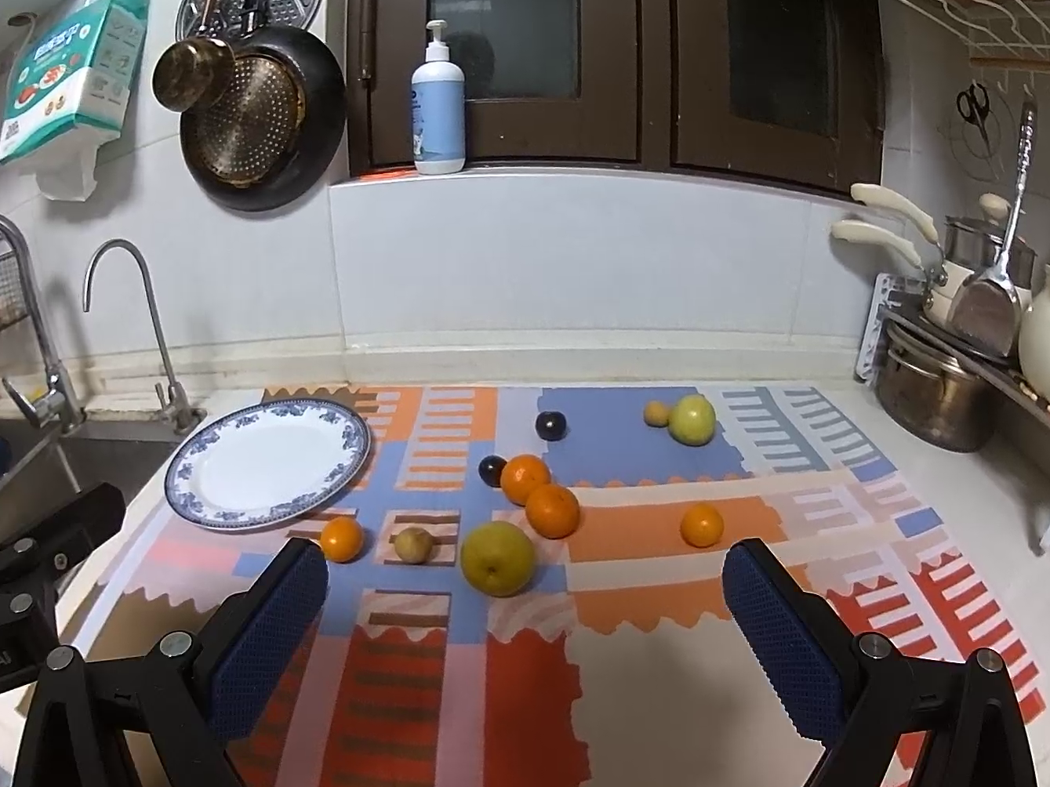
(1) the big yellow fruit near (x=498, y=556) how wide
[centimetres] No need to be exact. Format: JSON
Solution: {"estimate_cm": 5}
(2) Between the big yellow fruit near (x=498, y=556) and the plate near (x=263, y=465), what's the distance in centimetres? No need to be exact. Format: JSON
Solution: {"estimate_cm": 28}
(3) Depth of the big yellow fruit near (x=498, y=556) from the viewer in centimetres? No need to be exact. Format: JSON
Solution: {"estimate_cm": 29}
